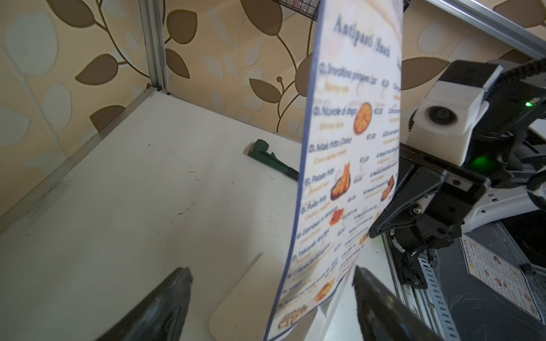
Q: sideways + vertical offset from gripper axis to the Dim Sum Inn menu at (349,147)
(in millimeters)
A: It's 35mm to the right and 58mm up in the gripper's frame.
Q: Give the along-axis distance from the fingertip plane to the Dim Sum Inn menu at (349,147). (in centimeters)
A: 1.8cm along the approach axis.
